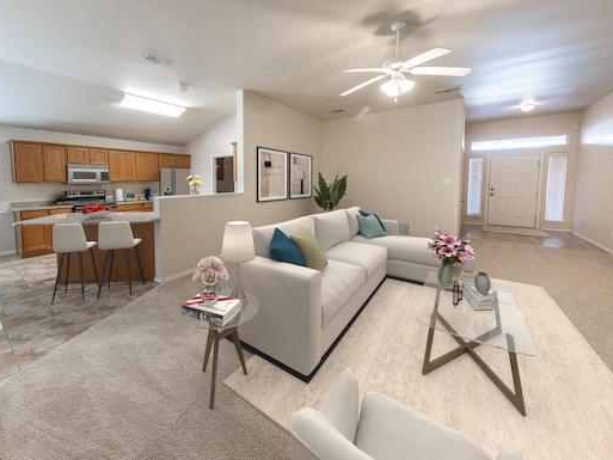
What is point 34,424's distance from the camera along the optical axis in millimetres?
1517

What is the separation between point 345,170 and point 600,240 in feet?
16.1

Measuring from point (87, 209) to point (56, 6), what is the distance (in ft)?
8.76

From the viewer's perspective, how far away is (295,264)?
2307 mm

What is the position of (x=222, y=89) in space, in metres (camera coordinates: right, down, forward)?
(-1.33, -2.21, 4.47)

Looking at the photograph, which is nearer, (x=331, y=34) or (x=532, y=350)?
(x=532, y=350)

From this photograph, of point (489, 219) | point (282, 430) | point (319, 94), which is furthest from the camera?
point (489, 219)

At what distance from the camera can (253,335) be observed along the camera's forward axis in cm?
223

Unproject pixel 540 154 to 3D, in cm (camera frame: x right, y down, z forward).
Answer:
(561, -181, 731)

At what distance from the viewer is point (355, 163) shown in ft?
20.8

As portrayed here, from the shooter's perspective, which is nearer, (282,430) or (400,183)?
(282,430)

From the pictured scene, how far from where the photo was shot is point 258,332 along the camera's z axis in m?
2.19

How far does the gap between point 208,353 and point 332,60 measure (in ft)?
11.1

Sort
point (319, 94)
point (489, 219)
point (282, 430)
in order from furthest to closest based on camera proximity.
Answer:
point (489, 219) → point (319, 94) → point (282, 430)

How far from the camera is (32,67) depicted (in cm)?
355

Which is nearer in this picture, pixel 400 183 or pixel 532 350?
pixel 532 350

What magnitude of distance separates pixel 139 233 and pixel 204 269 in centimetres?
272

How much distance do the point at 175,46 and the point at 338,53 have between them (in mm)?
1787

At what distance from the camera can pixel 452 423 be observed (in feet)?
5.40

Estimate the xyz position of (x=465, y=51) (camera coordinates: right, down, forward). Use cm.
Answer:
(177, -200, 336)

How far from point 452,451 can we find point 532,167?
27.9 feet

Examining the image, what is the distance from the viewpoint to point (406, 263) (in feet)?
12.5

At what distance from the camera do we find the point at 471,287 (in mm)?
2422
